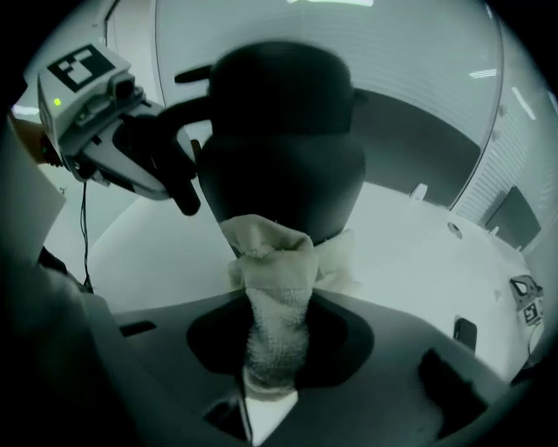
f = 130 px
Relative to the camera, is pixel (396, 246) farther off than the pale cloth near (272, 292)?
Yes.
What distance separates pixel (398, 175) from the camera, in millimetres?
310
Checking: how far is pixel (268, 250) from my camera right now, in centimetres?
9.1
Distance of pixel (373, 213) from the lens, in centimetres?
27.5
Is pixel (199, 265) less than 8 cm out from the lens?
No.
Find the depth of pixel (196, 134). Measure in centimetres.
47.8
